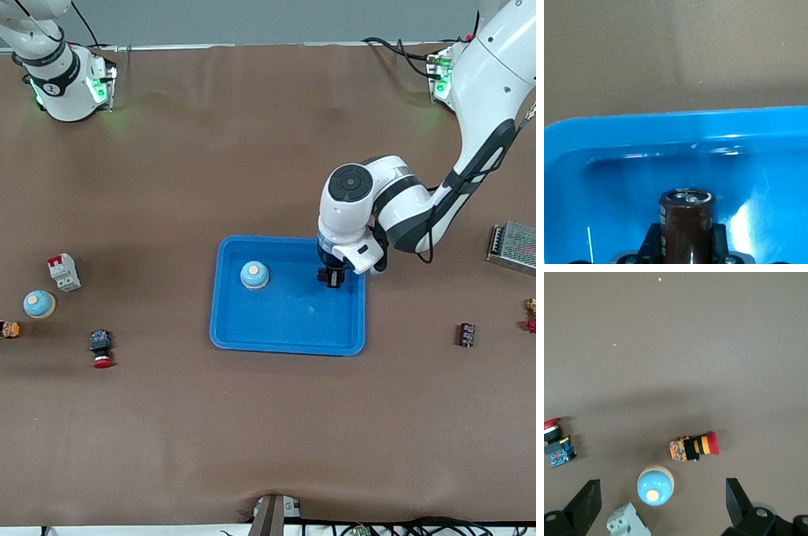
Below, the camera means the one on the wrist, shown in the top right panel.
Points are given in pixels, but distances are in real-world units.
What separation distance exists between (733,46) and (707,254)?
0.11 meters

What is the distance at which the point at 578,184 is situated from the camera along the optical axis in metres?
0.16

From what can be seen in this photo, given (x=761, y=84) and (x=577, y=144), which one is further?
(x=761, y=84)

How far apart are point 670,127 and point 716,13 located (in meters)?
0.07

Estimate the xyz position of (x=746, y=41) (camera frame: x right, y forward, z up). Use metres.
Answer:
(0.040, 0.156, 0.051)

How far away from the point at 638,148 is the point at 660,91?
0.134 ft

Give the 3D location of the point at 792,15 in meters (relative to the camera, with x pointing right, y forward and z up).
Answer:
(0.066, 0.155, 0.066)

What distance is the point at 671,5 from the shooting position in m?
0.16

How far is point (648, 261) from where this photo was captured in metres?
0.12

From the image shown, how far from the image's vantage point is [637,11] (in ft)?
0.52

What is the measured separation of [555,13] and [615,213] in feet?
0.38

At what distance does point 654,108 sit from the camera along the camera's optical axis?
16.0 cm

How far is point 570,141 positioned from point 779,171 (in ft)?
0.38

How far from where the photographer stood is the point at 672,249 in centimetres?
13.5

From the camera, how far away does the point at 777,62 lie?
6.17 inches

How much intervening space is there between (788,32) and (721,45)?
0.04 metres

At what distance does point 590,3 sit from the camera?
0.516 ft

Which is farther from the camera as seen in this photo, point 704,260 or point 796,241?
point 796,241

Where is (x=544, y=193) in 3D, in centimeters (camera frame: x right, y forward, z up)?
(-6.3, 13.8, -3.0)

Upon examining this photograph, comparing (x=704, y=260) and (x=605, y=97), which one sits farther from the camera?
(x=605, y=97)

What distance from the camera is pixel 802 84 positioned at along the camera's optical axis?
157mm
